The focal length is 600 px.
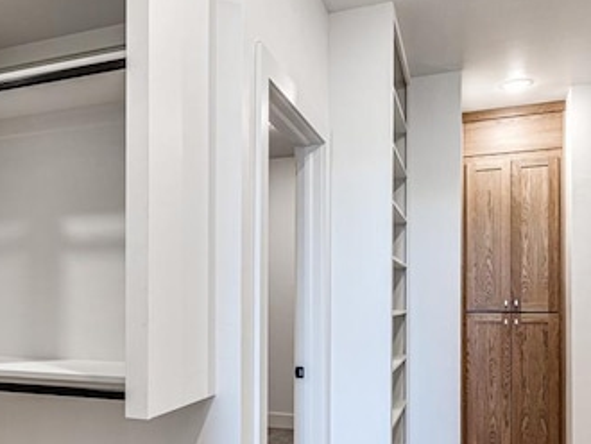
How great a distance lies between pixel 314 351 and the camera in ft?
8.75

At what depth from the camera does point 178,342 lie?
1.47 meters

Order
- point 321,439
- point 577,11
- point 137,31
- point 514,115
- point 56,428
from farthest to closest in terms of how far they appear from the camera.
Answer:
point 514,115 → point 577,11 → point 321,439 → point 56,428 → point 137,31

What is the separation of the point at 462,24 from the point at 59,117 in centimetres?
210

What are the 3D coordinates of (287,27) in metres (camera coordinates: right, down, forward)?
(-0.04, -0.68, 2.28)

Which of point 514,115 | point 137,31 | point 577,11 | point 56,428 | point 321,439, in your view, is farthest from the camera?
point 514,115

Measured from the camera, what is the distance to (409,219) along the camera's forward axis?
3.74 meters

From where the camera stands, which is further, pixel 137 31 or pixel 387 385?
pixel 387 385

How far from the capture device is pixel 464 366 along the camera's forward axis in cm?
425

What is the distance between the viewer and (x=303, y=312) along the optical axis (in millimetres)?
2731

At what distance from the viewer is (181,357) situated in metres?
1.48

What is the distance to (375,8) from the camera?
295 centimetres

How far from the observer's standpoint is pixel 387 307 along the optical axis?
9.05 feet

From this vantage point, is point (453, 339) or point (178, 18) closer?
point (178, 18)

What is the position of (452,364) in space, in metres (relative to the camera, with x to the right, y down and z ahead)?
(0.91, 0.85, 3.57)

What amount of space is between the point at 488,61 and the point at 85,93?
2.60 meters

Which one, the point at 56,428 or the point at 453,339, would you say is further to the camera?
the point at 453,339

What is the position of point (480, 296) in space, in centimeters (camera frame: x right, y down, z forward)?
(128, 54, 431)

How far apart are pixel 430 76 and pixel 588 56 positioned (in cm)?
83

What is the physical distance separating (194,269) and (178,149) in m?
0.32

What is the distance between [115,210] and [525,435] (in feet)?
11.3

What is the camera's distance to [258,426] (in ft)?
5.72

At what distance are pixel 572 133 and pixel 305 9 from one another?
229cm
